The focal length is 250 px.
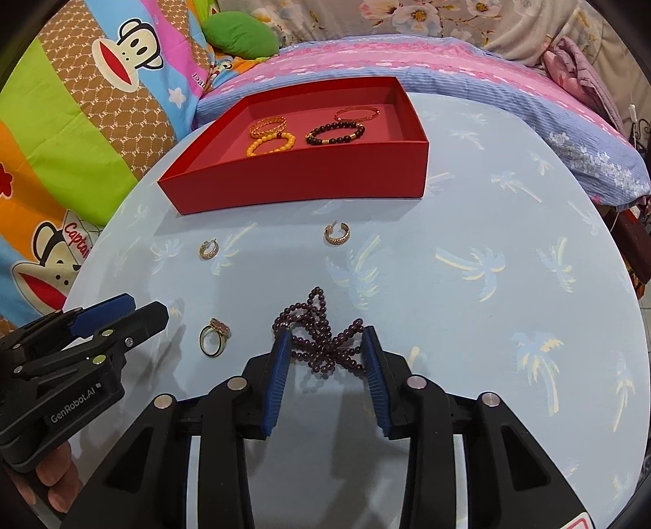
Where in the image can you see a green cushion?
(240,34)

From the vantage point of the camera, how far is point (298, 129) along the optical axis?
0.296 m

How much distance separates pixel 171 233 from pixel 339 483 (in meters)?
0.255

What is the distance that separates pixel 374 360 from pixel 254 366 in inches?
1.86

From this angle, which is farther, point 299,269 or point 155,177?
point 155,177

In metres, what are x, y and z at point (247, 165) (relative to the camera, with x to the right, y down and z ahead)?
(-0.060, -0.083, 0.174)

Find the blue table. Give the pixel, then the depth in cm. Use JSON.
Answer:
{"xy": [467, 309], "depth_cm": 13.0}

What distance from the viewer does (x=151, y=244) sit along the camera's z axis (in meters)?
0.220

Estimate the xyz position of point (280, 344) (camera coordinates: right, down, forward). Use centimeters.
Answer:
(-2.0, 3.1, 10.6)

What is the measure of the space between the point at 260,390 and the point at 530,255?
189 millimetres

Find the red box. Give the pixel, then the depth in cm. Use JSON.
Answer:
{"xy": [309, 179], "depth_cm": 18.2}

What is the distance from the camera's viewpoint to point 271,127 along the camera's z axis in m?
0.320

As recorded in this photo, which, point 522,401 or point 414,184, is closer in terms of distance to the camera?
point 522,401

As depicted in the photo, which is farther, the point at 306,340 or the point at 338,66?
the point at 338,66

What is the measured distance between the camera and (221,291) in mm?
169

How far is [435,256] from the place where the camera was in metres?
0.154

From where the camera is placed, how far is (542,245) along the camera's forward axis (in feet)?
0.461

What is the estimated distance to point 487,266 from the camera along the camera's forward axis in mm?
142

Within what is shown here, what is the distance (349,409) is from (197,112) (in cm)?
66.4

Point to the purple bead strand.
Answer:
(321, 337)

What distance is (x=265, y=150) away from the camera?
0.276 metres
